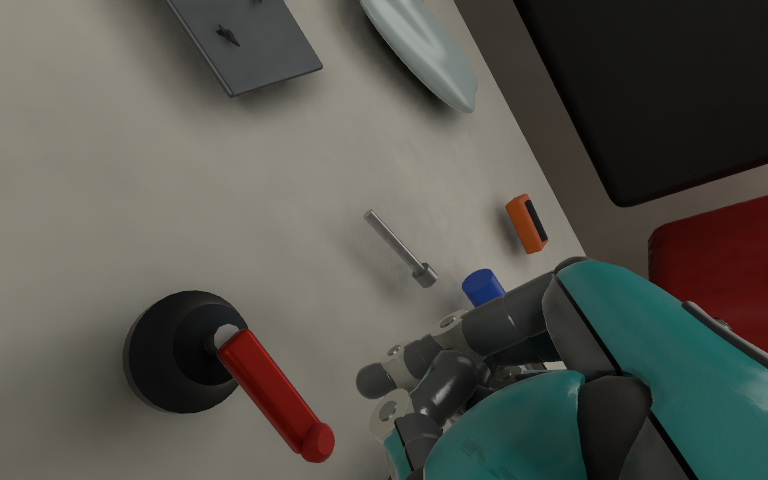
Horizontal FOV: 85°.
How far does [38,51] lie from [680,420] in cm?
36.5

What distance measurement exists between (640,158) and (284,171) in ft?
3.843

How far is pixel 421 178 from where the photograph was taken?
55.7cm

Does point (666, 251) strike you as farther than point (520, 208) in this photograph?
Yes

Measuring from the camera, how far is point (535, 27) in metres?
1.166

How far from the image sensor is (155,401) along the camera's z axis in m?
0.221

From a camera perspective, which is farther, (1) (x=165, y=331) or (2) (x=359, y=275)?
(2) (x=359, y=275)

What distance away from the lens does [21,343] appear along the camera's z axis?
22.1 centimetres

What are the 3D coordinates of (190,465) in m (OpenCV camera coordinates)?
(-0.120, 0.140, 0.261)

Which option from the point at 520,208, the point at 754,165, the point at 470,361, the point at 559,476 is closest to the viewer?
the point at 559,476

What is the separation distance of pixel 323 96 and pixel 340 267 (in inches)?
7.66

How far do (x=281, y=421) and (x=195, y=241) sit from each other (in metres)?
0.153

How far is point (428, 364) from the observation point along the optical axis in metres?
0.098

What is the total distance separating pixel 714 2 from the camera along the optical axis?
3.190 feet

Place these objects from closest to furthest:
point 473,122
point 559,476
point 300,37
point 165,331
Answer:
point 559,476, point 165,331, point 300,37, point 473,122

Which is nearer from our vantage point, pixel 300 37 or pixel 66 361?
pixel 66 361

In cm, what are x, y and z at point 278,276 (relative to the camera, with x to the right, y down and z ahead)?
(-8.8, 3.0, 34.9)

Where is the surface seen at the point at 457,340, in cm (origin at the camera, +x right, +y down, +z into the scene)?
(1.7, 2.3, 9.4)

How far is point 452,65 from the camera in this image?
59.8 cm

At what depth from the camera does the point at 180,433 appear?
0.262 meters

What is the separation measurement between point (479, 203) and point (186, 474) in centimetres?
52.5

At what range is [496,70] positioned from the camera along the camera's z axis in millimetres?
2343

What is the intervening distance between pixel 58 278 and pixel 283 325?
5.96 inches
